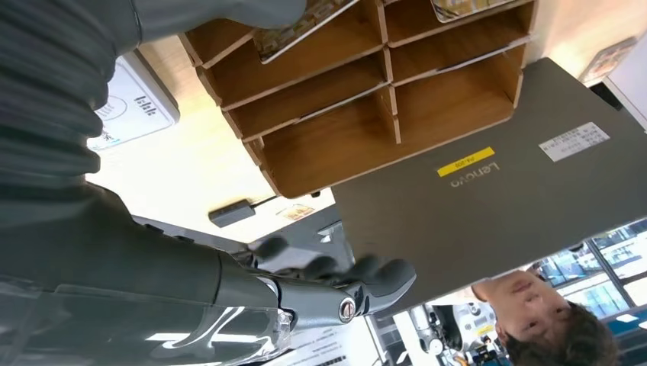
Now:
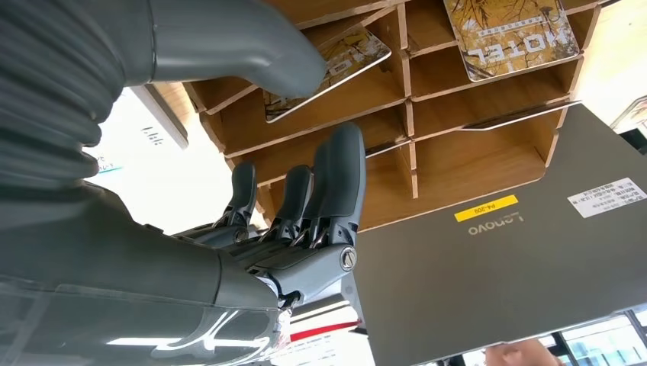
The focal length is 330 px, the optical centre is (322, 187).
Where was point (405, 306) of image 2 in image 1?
[397, 257]
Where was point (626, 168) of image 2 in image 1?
[589, 113]
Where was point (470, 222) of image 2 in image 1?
[452, 175]
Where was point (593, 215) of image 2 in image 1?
[561, 158]
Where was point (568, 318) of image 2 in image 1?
[543, 250]
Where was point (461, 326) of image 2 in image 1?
[448, 269]
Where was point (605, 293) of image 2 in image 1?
[574, 226]
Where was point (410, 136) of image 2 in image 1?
[390, 82]
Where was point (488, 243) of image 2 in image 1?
[469, 193]
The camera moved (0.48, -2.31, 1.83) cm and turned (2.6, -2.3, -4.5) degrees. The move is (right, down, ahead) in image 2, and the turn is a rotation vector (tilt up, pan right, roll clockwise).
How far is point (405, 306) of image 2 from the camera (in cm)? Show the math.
In image 1: (397, 257)
Lens distortion: small
Without the rotation = (397, 257) rotated by (-2.6, 2.3, 4.5) degrees = (406, 280)
Disparity in y = 280 - 306 = -26 px
Pixels from centre = 280 - 187 = 93 px
Depth = (focal length · move down - pixels from centre · move ahead) / disparity = (330 · (-2.31) - 93 · 1.83) / (-26) = (-762.3 - 170.19) / (-26) = -932.49 / (-26) = 35.9 cm
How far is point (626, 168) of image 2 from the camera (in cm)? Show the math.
In image 1: (589, 113)
Lens distortion: small
Without the rotation = (589, 113) rotated by (-2.6, 2.3, 4.5) degrees = (614, 148)
Disparity in y = 148 - 168 = -20 px
Pixels from centre = 148 - 187 = -39 px
Depth = (focal length · move down - pixels from centre · move ahead) / disparity = (330 · (-2.31) - (-39) · 1.83) / (-20) = (-762.3 - (-71.37)) / (-20) = -690.93 / (-20) = 34.5 cm
